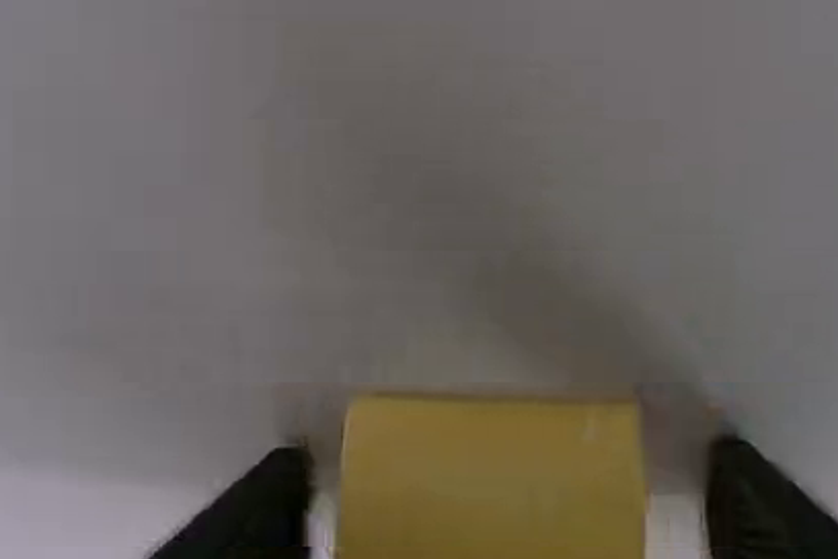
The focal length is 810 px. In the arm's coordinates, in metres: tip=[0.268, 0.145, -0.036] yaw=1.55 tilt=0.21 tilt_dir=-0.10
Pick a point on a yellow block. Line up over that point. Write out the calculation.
Yellow block: at (489, 525)
Where the gripper would land: (513, 490)
Gap right in the image ≈ -0.001 m
Gap up in the image ≈ 0.014 m, ignoring height (the point only appears below the landing spot because of the viewpoint)
Image right, in the arm's axes = (cos(yaw), sin(yaw)) = (cos(1.55), sin(1.55)) = (0.021, 1.000)
Image up, in the arm's axes = (-sin(yaw), cos(yaw)) = (-1.000, 0.021)
Move = gap right × image right + gap up × image up = -0.001 × (0.021, 1.000) + 0.014 × (-1.000, 0.021) = (-0.014, -0.001) m
New position = tip + move = (0.268, 0.145) + (-0.014, -0.001) = (0.254, 0.144) m
Length of the move = √((-0.014)² + (-0.001)²) = 0.014 m
Already lined up (within 0.02 m)? 0.014 < 0.02, so yes
